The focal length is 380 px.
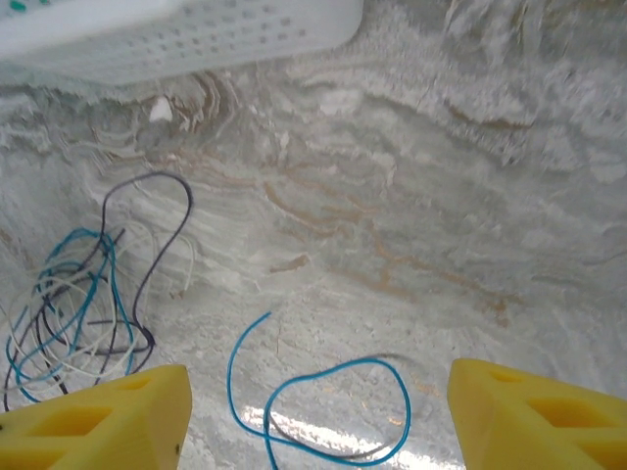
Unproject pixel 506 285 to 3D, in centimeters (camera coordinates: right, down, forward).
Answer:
(8.2, 2.1, 16.2)

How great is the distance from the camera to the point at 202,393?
221 millimetres

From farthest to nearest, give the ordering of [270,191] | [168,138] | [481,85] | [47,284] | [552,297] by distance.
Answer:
[47,284], [168,138], [270,191], [481,85], [552,297]

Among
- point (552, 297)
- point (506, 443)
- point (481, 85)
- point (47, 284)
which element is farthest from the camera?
point (47, 284)

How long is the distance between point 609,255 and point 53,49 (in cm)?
27.5

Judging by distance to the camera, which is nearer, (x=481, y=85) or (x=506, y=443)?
(x=506, y=443)

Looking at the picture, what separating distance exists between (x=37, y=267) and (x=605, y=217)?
369 mm

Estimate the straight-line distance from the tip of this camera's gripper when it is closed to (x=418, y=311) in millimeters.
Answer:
95

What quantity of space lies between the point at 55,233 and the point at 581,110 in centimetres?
34.7

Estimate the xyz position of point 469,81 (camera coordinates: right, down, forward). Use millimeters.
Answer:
(73, -72, 179)

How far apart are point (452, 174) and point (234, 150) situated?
12.7cm

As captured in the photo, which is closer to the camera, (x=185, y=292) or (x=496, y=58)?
(x=496, y=58)

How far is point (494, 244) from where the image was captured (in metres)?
0.166

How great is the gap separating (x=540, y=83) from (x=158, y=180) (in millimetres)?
225

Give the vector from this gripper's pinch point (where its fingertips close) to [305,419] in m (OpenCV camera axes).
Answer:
(-0.006, 0.058, 0.100)

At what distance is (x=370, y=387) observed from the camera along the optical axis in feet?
0.595

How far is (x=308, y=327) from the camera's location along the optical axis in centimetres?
19.8

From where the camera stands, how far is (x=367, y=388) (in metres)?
0.182

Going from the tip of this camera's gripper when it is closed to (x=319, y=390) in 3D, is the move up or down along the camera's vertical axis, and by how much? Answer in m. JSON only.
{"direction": "down", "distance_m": 0.042}

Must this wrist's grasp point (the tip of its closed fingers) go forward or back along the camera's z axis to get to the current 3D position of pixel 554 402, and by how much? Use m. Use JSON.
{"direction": "back", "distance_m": 0.023}

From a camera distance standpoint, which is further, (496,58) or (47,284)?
(47,284)

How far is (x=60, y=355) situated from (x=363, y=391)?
231 mm

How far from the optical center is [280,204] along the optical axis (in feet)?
0.703

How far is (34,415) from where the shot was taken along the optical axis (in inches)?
2.66

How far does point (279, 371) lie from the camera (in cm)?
20.2

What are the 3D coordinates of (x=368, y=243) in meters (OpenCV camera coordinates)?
(0.027, 0.004, 0.190)

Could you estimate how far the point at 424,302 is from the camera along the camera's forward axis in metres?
0.176
